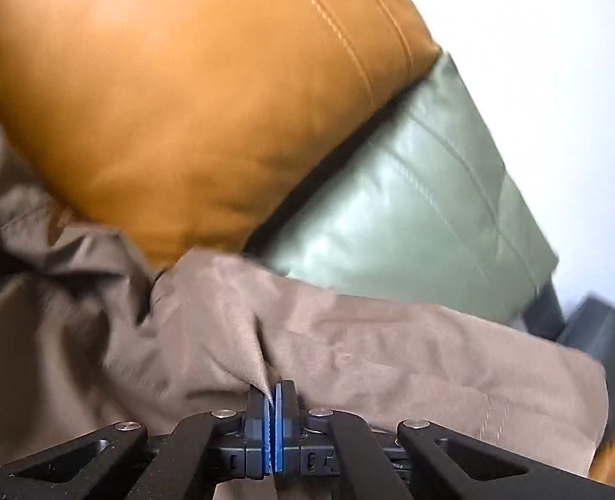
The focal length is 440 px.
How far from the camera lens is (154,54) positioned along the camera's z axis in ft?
0.92

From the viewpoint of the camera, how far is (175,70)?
0.29 meters

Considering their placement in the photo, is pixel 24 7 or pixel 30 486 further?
pixel 24 7

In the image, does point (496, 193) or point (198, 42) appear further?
point (496, 193)

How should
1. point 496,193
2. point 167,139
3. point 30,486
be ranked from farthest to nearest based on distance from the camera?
point 496,193
point 167,139
point 30,486

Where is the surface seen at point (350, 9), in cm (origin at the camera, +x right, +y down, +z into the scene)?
(3.6, -18.1, 29.4)

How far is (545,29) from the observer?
21.16 inches

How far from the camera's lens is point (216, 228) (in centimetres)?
38.8

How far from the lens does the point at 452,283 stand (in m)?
0.43

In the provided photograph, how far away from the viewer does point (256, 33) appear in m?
0.29

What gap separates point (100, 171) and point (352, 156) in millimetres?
261

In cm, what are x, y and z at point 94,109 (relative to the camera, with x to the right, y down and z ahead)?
(-15.6, -10.9, 29.1)

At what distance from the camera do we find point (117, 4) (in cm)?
24.6

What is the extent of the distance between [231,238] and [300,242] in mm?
97

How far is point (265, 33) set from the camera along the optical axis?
0.29 meters

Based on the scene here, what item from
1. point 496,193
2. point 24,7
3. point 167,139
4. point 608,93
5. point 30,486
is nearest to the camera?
point 30,486

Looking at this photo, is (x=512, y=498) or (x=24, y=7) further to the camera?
(x=24, y=7)

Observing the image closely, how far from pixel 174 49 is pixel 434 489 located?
0.31 m

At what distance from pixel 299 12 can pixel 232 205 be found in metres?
0.18

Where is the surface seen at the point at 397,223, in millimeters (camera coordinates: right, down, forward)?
(88, -27, 426)

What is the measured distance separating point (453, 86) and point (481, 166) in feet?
0.28

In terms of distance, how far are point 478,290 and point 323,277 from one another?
16.8 centimetres

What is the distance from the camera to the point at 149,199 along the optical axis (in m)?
0.35
